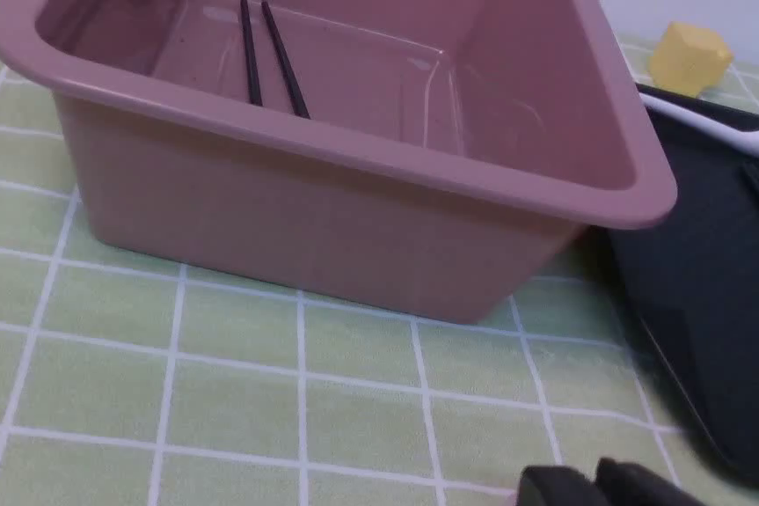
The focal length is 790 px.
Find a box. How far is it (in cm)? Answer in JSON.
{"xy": [327, 194], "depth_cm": 26.2}
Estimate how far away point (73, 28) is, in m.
0.281
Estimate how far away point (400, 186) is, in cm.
25.3
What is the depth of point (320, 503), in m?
0.252
